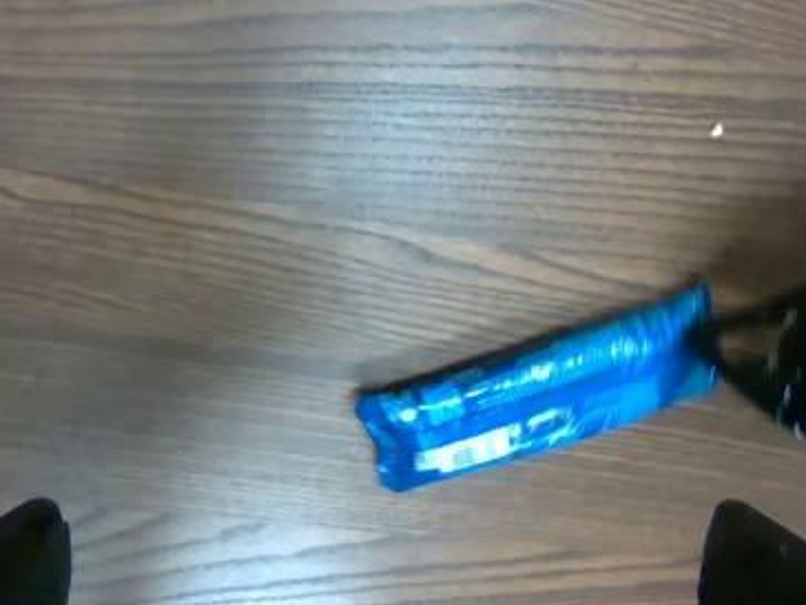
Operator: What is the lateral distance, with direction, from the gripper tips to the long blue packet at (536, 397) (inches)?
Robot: right: 3.3 inches
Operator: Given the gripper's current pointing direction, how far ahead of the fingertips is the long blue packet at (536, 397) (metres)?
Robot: around 0.238 metres
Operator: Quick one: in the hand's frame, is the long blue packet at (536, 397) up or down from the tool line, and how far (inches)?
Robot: down: 5.6 inches
